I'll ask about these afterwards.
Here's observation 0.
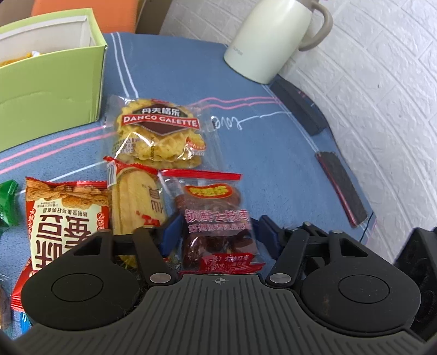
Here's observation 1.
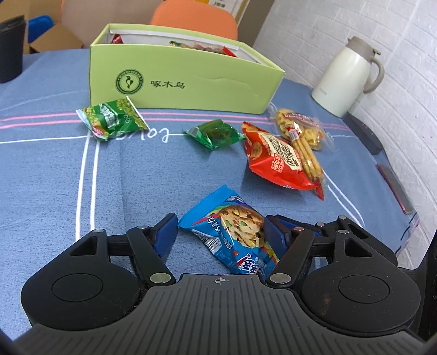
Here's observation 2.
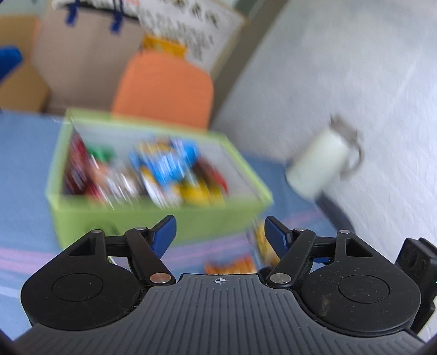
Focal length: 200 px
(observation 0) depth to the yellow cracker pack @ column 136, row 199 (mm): 134
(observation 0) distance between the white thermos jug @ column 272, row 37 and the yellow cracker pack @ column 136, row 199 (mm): 383
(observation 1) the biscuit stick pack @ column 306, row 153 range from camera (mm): 255
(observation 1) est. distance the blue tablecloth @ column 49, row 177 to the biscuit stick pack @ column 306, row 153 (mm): 299
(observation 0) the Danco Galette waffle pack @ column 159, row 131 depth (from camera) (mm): 183
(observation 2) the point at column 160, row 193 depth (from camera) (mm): 224
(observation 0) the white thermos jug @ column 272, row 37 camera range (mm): 332
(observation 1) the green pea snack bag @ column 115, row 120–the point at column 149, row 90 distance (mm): 70
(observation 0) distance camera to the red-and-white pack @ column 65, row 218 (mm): 100
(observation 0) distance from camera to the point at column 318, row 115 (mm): 402
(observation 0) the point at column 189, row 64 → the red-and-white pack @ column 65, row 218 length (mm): 332
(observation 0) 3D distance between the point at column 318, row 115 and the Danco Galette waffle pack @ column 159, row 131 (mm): 358
